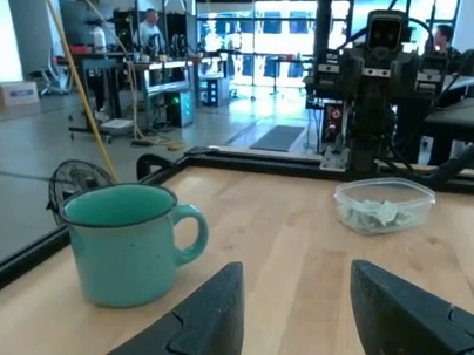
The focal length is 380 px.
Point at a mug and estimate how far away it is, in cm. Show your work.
Position in the image: (137, 277)
Edge pixels: (75, 258), (206, 221)
Size in the image = sqrt((206 - 75)**2 + (258 - 221)**2) = 136 px
Physical size ~ 13.7 cm
Distance from the camera = focal length * physical size / size in the image = 380 * 13.7 / 136 = 38.3 cm
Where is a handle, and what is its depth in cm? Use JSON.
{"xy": [188, 254], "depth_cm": 42.7}
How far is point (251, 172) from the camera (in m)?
0.80
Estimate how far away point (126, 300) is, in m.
0.37
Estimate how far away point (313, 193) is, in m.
0.69
